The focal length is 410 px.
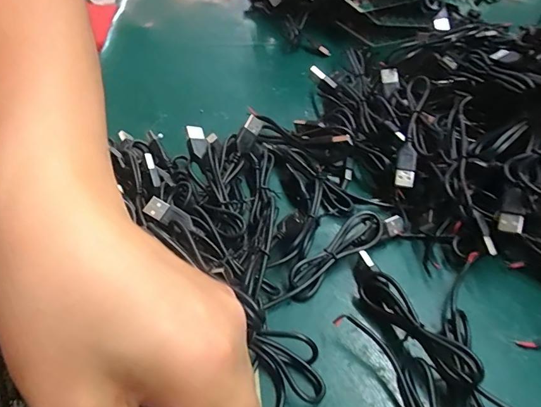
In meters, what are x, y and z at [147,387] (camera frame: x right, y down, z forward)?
(-0.040, 0.060, 0.134)

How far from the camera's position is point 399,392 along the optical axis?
0.714 ft

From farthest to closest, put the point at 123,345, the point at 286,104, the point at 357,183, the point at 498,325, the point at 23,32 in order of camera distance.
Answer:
the point at 286,104 → the point at 357,183 → the point at 498,325 → the point at 23,32 → the point at 123,345

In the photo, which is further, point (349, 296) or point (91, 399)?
point (349, 296)

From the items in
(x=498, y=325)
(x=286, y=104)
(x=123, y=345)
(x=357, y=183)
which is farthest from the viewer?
(x=286, y=104)

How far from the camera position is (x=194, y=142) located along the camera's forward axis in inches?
11.45

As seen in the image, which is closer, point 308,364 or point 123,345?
point 123,345

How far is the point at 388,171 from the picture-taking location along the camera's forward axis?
0.32 metres

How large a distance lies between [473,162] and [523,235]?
0.191ft

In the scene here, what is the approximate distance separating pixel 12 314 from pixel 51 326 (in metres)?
0.02

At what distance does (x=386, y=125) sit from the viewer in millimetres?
328

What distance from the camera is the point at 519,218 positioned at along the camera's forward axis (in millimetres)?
255

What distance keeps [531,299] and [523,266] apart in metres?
0.02

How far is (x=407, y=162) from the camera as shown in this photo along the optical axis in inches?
11.93

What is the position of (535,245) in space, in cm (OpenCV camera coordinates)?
(17.6, 2.8, 27.2)

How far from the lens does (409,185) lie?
0.983 feet

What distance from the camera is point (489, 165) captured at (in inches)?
10.88

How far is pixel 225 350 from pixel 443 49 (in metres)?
0.29

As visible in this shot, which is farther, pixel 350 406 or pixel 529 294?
pixel 529 294

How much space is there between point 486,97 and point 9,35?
31.3cm

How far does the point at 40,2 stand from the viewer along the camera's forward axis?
0.22 meters

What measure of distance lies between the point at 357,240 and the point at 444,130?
4.30 inches

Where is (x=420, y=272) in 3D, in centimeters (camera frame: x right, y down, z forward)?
(10.1, 4.6, 27.5)
